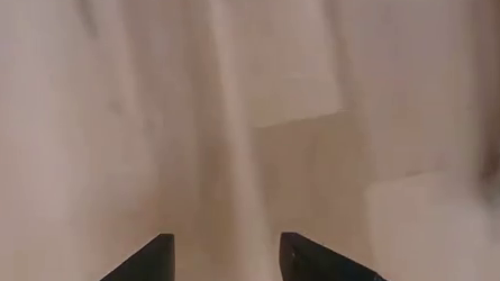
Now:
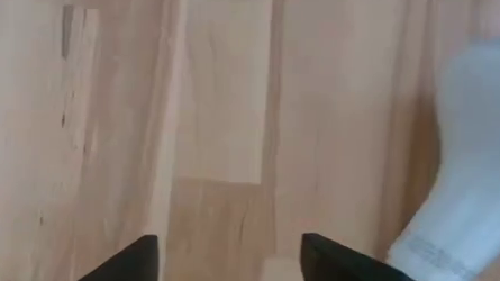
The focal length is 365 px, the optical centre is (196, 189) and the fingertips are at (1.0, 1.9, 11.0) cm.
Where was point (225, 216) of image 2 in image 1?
[314, 148]
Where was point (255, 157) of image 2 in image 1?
[331, 84]
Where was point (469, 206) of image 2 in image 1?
out of view
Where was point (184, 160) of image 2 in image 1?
[255, 107]
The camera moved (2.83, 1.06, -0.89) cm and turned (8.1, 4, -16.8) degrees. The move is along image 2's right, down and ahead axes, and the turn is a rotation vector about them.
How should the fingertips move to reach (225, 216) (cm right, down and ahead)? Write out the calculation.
Match in image 1: (314, 148)
Lens distortion: small
Corrected for the turn = (314, 148) rotated by (-8.1, -4, 16.8) degrees = (286, 231)
Parallax in x = 286 - 225 = 61 px
Pixels from centre = 286 - 196 = 90 px
Depth = (focal length * move right - pixels from centre * move ahead) / parallax = (365 * 2.83 - 90 * (-0.89)) / 61 = (1032.95 - (-80.1)) / 61 = 1113.05 / 61 = 18.2 cm
Right of the camera = (x - centre x) * depth / focal length = (225 - 196) * 18.2 / 365 = 1.4 cm
Down from the camera = (y - centre y) * depth / focal length = (216 - 189) * 18.2 / 365 = 1.3 cm
From the fingertips = (right, down, depth) - fingertips = (1.4, 1.3, 18.2) - (1.0, 1.9, 11.0) = (0.4, -0.6, 7.2) cm
Would closing now pinch that exact spot? no
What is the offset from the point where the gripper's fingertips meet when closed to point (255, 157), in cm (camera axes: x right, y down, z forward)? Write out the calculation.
Match in image 1: (331, 84)
Lens distortion: small
Corrected for the turn = (331, 84) rotated by (-8.1, -4, 16.8) degrees = (316, 177)
Parallax in x = 316 - 255 = 61 px
Pixels from centre = 316 - 196 = 120 px
Depth = (focal length * move right - pixels from centre * move ahead) / parallax = (365 * 2.83 - 120 * (-0.89)) / 61 = (1032.95 - (-106.8)) / 61 = 1139.75 / 61 = 18.7 cm
Right of the camera = (x - centre x) * depth / focal length = (255 - 196) * 18.7 / 365 = 3.0 cm
Down from the camera = (y - centre y) * depth / focal length = (157 - 189) * 18.7 / 365 = -1.6 cm
From the fingertips = (right, down, depth) - fingertips = (3.0, -1.6, 18.7) - (1.0, 1.9, 11.0) = (2.0, -3.5, 7.7) cm
Would closing now pinch that exact spot? no
